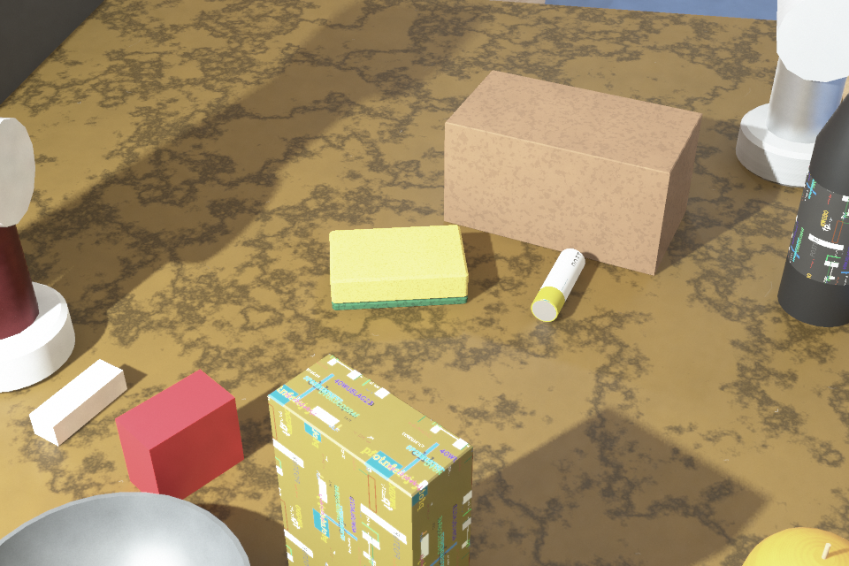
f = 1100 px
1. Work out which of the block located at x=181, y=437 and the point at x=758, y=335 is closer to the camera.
block located at x=181, y=437
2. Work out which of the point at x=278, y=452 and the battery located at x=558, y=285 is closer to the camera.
point at x=278, y=452
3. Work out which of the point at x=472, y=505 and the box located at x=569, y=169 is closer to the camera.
point at x=472, y=505
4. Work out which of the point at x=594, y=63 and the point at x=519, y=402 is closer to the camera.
point at x=519, y=402
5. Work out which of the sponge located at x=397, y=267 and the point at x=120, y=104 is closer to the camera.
sponge located at x=397, y=267
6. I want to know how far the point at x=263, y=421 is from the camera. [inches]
29.4
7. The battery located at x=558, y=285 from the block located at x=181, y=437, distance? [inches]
12.3
